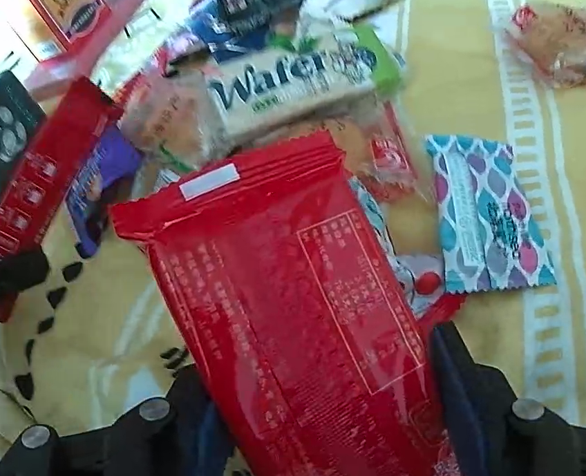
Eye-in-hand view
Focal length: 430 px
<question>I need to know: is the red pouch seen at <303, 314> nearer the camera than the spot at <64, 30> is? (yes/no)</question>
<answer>yes</answer>
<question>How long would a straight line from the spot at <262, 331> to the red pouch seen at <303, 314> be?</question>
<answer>10mm</answer>
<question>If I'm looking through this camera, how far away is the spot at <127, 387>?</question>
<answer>152mm</answer>
